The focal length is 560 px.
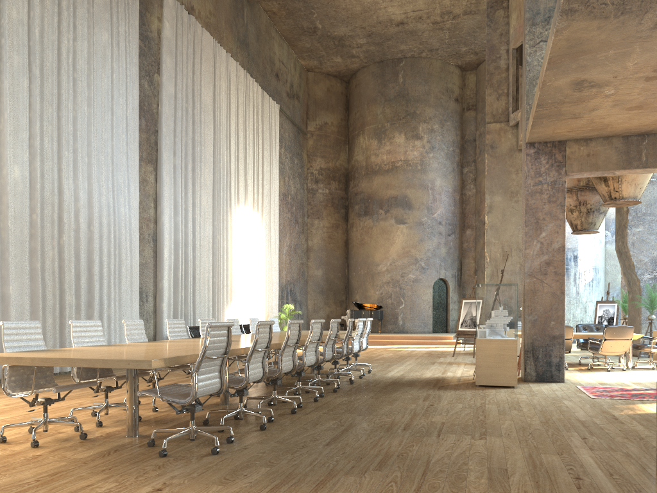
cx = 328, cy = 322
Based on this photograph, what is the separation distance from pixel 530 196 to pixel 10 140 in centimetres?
825

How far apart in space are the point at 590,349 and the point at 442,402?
18.3 ft

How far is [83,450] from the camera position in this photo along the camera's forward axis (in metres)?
4.48

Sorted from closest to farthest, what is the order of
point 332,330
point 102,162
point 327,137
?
point 332,330 → point 102,162 → point 327,137

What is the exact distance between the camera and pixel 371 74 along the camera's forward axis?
23548mm

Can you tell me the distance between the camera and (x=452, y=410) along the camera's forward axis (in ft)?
20.9

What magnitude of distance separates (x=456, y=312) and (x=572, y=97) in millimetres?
17031

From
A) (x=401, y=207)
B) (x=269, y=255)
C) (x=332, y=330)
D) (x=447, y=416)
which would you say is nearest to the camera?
(x=447, y=416)

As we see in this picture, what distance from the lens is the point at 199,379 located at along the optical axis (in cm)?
438

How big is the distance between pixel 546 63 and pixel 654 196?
396 inches

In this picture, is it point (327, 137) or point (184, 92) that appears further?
point (327, 137)

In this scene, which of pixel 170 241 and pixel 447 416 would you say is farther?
pixel 170 241

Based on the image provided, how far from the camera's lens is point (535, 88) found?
9.04 metres

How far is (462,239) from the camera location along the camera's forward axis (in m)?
24.3

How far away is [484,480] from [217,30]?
52.7 ft

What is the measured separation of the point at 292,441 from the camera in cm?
480

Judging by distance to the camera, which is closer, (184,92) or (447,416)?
(447,416)

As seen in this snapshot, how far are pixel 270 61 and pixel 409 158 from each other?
6632 mm

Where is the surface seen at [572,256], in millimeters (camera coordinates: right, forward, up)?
(9339, 21570, 2536)

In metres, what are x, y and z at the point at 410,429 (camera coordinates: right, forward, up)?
(0.77, 5.32, -1.00)

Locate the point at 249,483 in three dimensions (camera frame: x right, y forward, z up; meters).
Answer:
(-0.50, 3.59, -1.03)

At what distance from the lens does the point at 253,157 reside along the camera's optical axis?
18.2m

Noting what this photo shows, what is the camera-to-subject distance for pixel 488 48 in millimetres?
15970
